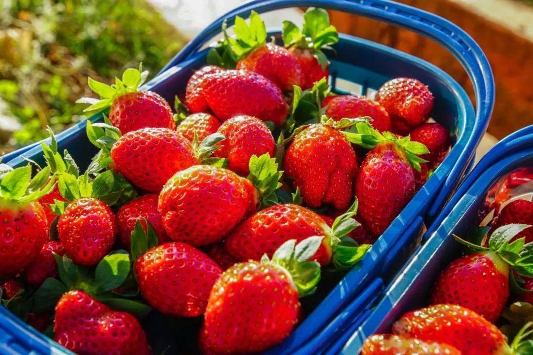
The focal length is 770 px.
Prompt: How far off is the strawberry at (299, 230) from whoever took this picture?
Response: 274 mm.

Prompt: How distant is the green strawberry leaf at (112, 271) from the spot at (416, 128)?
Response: 165 mm.

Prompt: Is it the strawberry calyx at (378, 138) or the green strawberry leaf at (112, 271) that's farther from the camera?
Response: The strawberry calyx.

